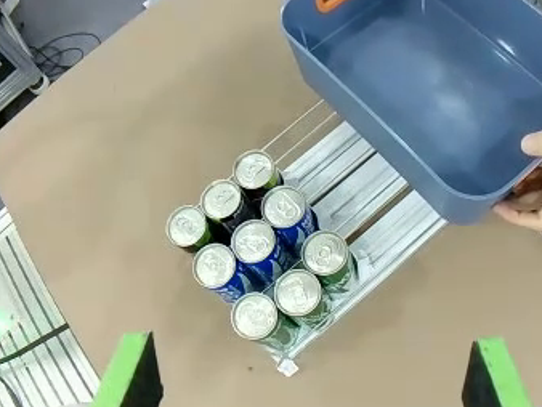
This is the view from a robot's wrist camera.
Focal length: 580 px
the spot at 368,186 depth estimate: 78.7 cm
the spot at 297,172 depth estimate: 81.8 cm
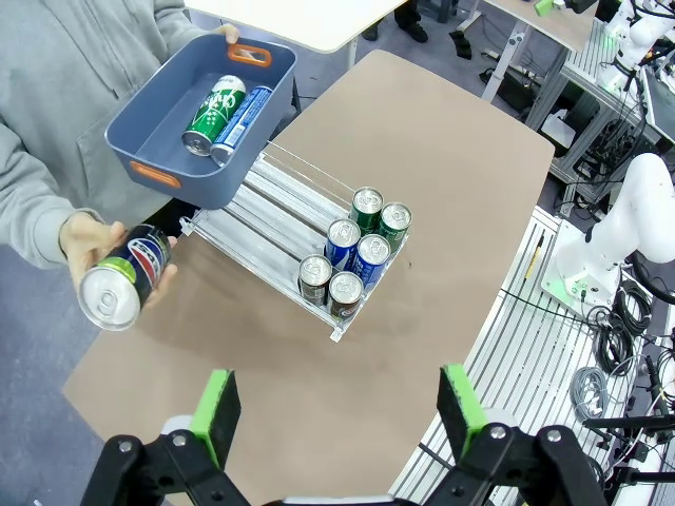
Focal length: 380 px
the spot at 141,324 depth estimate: 64.3 cm
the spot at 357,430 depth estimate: 60.2 cm
